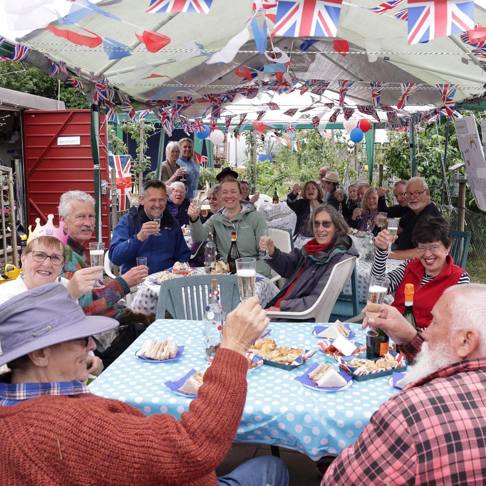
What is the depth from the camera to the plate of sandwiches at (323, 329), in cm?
262.9
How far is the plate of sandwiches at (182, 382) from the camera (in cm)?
195.8
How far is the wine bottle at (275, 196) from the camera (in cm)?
1008.6
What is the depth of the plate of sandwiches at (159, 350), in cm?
234.8
